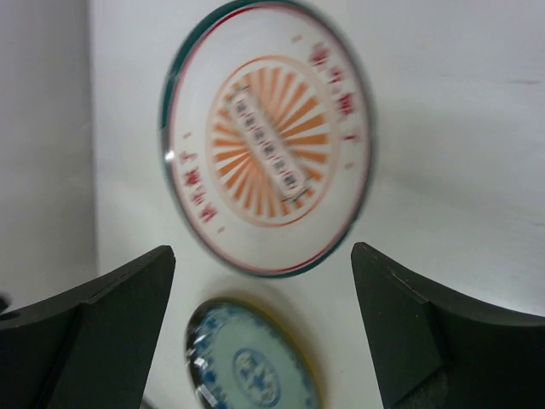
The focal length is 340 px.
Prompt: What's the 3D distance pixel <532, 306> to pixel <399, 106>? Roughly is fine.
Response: About 0.12 m

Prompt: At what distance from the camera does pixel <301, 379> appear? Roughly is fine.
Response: About 0.25 m

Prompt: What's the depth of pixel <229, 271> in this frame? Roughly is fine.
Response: About 0.30 m

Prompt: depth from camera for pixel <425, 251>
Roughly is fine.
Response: About 0.19 m

